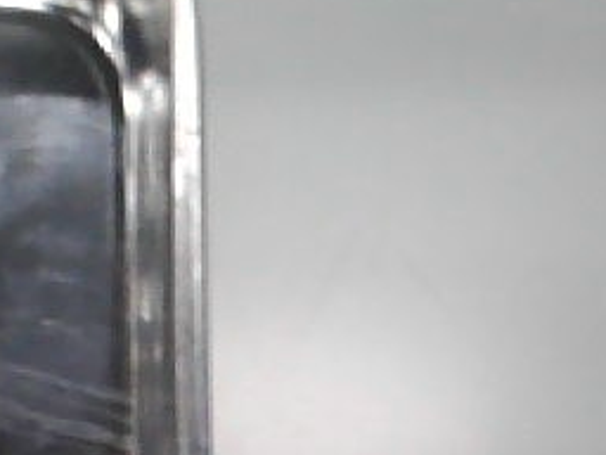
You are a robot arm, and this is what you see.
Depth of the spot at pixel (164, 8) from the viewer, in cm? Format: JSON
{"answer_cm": 16.6}
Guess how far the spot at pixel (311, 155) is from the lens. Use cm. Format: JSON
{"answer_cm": 129.4}
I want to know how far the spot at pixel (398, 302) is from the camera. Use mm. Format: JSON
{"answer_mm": 1231}
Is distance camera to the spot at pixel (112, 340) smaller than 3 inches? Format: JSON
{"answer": false}
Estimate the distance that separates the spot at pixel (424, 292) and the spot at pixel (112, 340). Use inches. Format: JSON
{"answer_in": 43.1}
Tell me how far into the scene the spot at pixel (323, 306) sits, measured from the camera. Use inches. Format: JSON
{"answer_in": 48.4}
